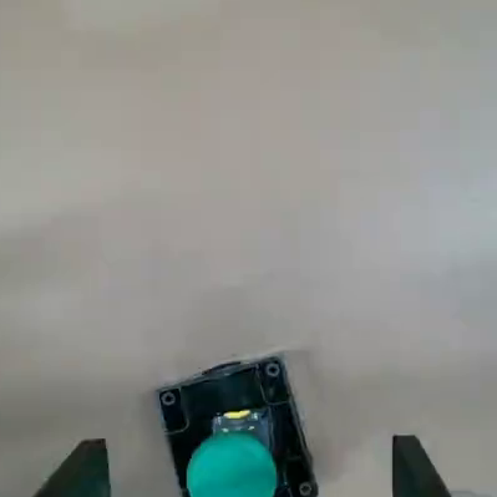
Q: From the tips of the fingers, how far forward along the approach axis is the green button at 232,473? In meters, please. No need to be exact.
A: about 0.06 m
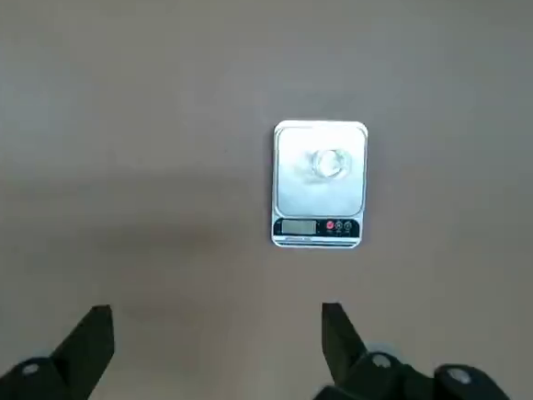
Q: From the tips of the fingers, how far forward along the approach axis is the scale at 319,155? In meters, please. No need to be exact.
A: about 0.40 m
